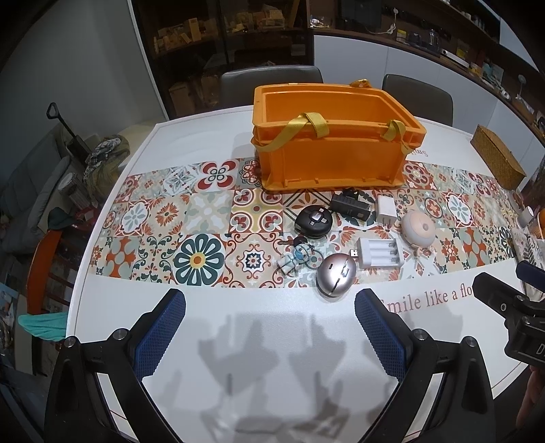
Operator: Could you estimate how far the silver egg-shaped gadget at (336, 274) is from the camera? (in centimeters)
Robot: 27 cm, roughly.
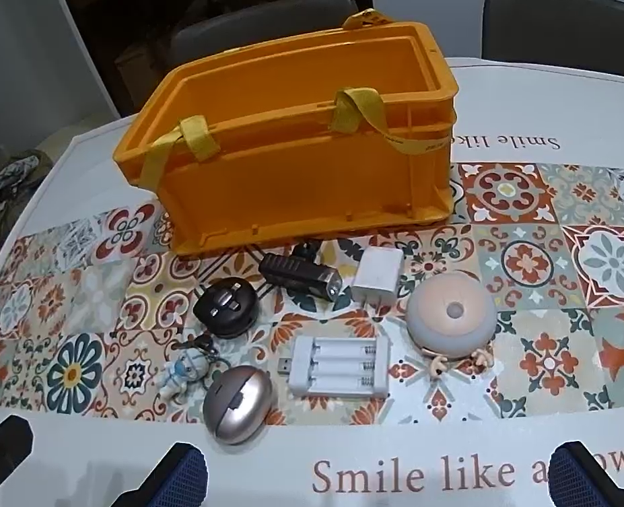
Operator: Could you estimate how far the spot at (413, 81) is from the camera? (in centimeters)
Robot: 41 cm, roughly.
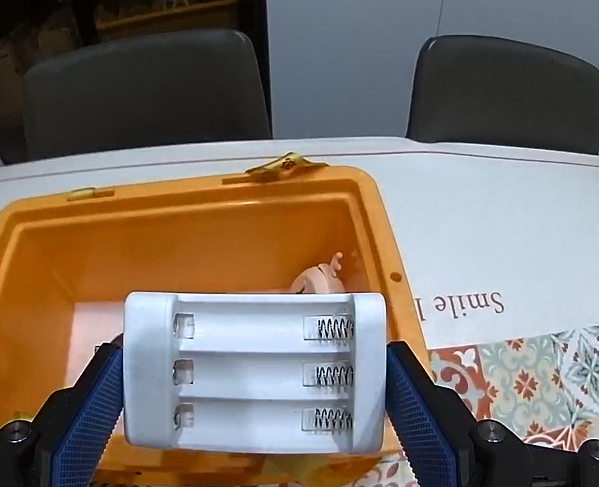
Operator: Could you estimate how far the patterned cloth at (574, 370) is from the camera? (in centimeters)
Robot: 35 cm, roughly.
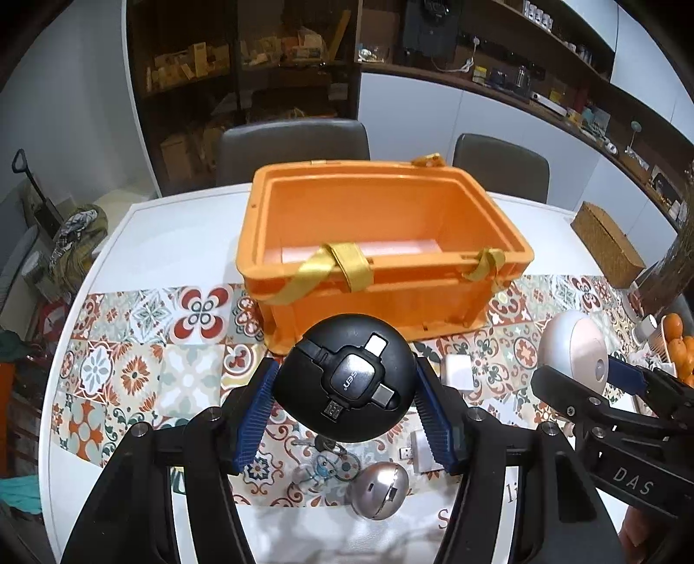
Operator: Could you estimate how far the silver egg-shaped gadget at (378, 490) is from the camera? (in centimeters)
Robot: 20 cm, roughly.
